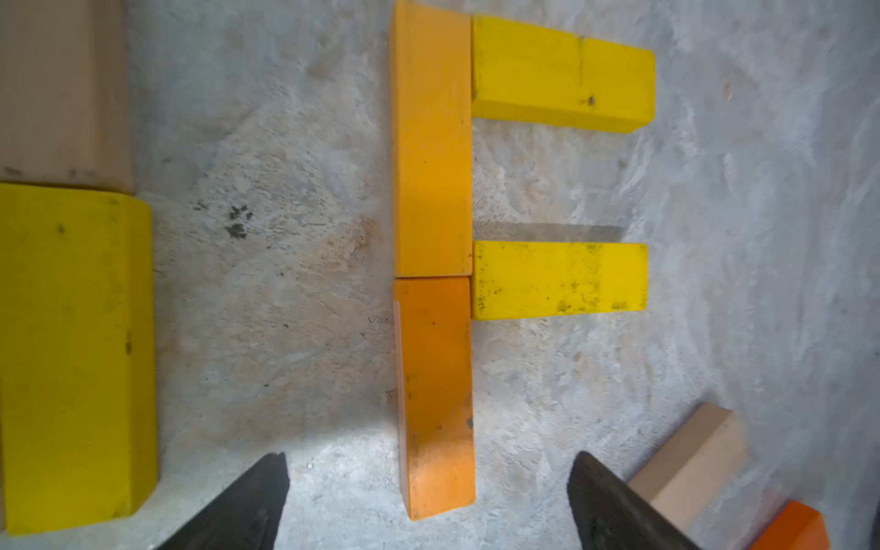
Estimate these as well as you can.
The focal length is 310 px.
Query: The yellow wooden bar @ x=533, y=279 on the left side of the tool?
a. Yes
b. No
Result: b. No
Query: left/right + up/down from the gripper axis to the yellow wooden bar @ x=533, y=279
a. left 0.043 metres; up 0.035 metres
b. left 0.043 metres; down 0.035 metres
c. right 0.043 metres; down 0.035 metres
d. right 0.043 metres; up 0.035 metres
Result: d. right 0.043 metres; up 0.035 metres
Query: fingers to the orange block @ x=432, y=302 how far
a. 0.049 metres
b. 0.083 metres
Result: a. 0.049 metres
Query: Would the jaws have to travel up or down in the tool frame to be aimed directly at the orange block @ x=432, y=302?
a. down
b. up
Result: b. up
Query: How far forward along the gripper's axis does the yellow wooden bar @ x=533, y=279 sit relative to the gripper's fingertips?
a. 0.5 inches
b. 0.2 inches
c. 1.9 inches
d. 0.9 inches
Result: c. 1.9 inches
